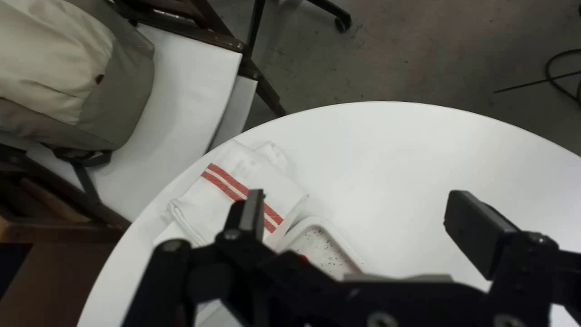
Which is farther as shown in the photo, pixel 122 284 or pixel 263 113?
pixel 263 113

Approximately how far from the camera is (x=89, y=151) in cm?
73.4

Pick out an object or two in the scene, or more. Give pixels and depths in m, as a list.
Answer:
- folded towel (245, 172): 0.466 m
- tray (318, 243): 0.466 m

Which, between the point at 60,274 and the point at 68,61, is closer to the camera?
the point at 68,61

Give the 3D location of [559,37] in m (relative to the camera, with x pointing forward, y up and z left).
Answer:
(1.233, 0.467, -0.996)

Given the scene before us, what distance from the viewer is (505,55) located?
4.111ft

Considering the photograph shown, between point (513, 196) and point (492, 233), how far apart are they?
392 millimetres

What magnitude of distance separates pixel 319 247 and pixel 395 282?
378mm

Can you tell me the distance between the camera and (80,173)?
0.739 meters

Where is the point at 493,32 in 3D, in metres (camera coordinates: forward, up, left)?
(1.273, 0.500, -0.778)

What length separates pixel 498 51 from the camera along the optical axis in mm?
1260

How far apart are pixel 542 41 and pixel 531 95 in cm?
21.5

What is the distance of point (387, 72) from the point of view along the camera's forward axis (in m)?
1.315

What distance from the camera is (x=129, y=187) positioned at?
0.736 meters

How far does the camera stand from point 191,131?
2.409ft

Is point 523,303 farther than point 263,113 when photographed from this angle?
No

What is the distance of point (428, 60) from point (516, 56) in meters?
0.312

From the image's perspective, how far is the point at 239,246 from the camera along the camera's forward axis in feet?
0.359
